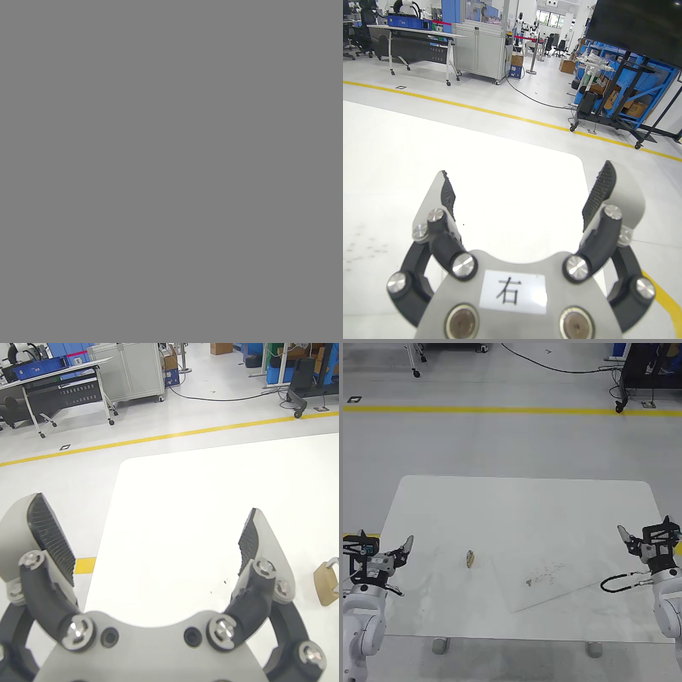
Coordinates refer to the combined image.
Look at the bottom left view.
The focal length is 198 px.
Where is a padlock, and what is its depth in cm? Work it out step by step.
Pixel: (329, 582)
Endpoints: (326, 561), (338, 598)
Size in pixels = sqrt((338 - 326)**2 + (598 - 561)**2) = 39 px
Physical size ~ 4.3 cm
Depth = focal length * physical size / size in pixels = 198 * 4.3 / 39 = 21.8 cm
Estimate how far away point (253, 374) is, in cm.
329.7
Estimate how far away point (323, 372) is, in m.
1.989
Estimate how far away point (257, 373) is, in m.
3.332
